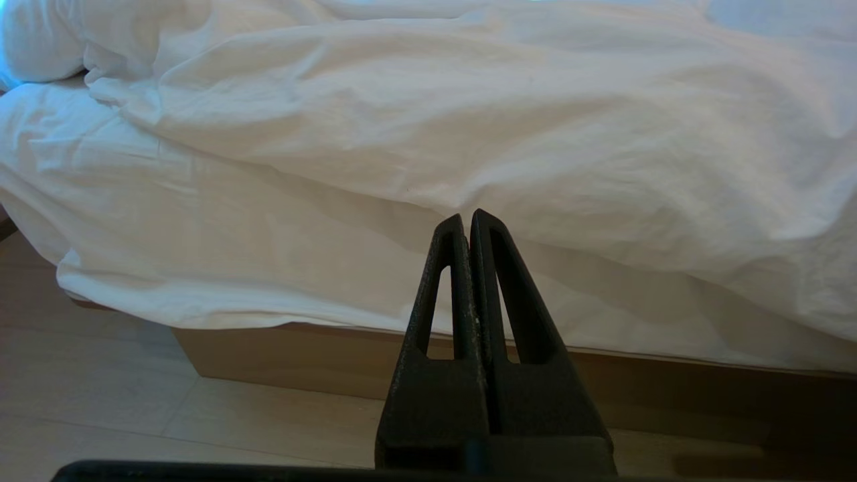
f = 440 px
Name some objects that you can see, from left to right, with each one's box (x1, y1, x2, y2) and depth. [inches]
white bed sheet: [0, 79, 857, 372]; 22.0 in
bed: [0, 0, 857, 374]; 13.7 in
white blanket: [58, 0, 857, 341]; 13.7 in

